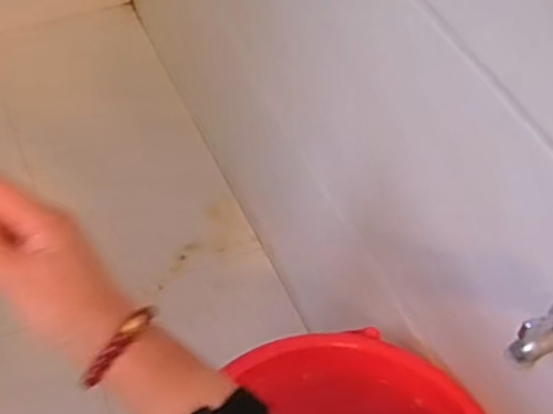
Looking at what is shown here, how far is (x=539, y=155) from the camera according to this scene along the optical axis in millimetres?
517

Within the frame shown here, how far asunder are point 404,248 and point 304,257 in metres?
0.283

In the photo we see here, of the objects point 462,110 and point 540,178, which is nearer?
point 540,178

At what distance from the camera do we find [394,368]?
0.693m

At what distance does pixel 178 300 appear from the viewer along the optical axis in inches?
42.76

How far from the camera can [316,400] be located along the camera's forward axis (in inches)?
27.67

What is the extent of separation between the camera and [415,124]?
2.222ft

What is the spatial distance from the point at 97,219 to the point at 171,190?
0.649 feet

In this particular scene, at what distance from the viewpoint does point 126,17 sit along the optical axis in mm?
1458

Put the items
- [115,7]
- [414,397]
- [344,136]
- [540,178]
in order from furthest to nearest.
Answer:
[115,7] > [344,136] > [414,397] > [540,178]

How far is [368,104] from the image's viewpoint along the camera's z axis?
29.41 inches

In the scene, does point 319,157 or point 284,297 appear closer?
point 319,157

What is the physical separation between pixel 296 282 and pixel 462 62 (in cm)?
54.8

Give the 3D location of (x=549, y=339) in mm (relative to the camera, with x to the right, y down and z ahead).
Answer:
(182, 89, 475)

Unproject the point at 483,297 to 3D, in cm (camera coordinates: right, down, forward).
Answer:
(18.4, 8.0, 62.8)

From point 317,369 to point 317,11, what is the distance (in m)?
0.400

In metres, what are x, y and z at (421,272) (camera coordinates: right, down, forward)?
(0.147, 0.066, 0.717)

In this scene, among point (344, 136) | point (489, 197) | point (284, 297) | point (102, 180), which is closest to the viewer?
point (489, 197)

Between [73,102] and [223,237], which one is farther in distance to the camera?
[73,102]

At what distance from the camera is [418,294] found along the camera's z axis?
2.395ft

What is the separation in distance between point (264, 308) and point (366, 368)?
0.384m

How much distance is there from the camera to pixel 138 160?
5.232ft

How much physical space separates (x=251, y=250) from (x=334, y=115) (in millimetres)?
364
